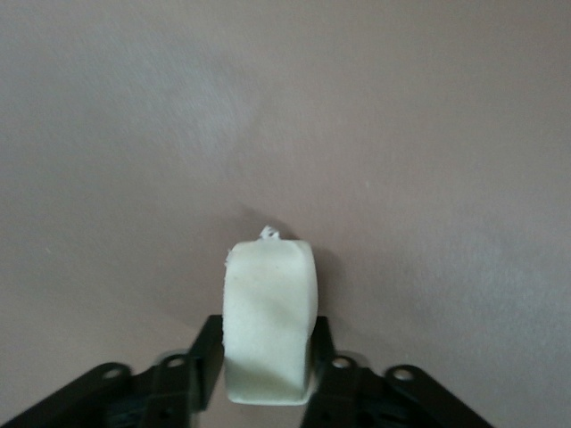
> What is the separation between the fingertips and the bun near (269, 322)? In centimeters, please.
Approximately 3.8 cm.
